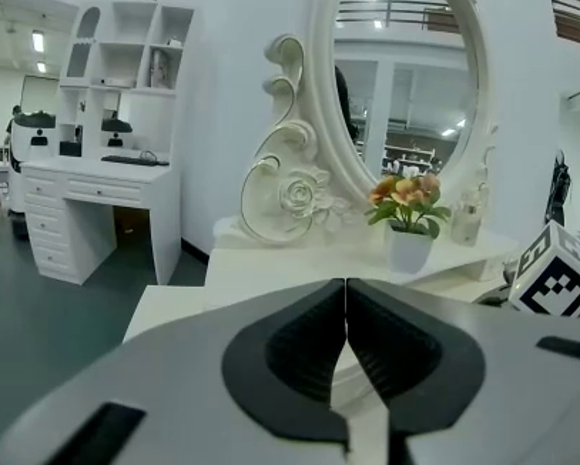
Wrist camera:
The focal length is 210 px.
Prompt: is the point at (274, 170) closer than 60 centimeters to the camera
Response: yes

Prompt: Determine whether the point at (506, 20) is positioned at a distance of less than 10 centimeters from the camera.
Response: no

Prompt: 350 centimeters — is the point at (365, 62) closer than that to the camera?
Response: yes

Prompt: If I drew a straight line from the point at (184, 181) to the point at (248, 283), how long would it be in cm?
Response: 159.2

